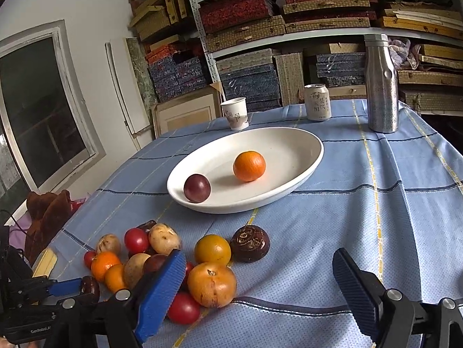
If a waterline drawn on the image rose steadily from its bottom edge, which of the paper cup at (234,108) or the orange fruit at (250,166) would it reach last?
The paper cup.
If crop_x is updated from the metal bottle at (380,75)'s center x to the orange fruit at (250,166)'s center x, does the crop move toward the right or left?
Left.
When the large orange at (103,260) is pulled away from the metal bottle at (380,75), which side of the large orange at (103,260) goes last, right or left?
Right.
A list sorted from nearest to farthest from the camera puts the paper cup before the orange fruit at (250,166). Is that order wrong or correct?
Wrong.
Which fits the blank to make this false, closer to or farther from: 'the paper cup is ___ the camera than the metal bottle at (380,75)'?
Closer to.
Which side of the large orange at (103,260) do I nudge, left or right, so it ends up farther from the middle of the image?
Right.
